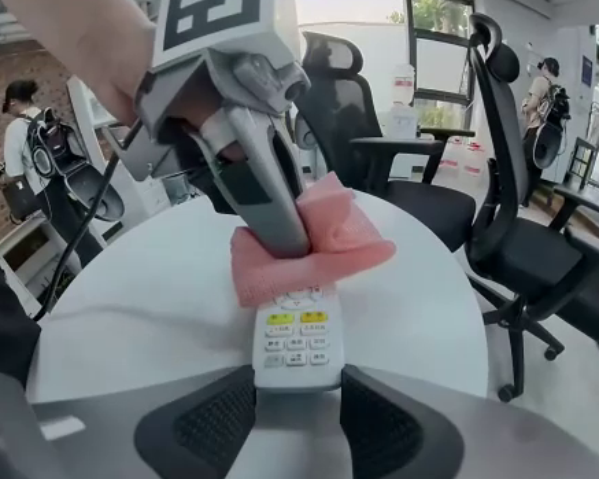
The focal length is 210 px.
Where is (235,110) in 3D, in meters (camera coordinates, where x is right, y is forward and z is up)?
(-0.034, 0.101, 0.069)

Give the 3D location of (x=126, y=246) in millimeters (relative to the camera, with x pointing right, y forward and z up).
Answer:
(-278, 280, -3)

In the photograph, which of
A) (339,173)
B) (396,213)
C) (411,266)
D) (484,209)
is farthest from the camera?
(339,173)

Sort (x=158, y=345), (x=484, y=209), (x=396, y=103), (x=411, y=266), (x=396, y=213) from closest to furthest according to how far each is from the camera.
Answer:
(x=158, y=345), (x=411, y=266), (x=396, y=213), (x=484, y=209), (x=396, y=103)

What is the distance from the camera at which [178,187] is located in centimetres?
243.1

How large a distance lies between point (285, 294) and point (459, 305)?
0.138 metres

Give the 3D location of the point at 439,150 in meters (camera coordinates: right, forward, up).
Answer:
(0.307, 0.402, 0.206)

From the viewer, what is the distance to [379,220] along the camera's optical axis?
9.97 inches

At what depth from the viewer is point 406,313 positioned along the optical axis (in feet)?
0.459

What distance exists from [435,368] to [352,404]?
0.070m

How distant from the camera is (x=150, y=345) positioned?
0.457ft

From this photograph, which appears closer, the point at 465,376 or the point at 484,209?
the point at 465,376

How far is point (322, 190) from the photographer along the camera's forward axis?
0.144 meters

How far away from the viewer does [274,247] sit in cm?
13.3

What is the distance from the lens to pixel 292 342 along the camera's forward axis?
0.311 feet

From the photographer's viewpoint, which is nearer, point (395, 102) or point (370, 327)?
point (370, 327)

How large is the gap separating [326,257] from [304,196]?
0.146ft

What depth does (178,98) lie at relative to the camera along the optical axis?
3.62 inches

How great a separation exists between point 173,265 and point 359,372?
0.236 meters

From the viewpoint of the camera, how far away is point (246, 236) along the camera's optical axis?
140 millimetres

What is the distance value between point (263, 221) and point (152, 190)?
2879 millimetres

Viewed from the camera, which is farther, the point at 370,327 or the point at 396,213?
the point at 396,213

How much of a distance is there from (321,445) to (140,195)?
2.835m
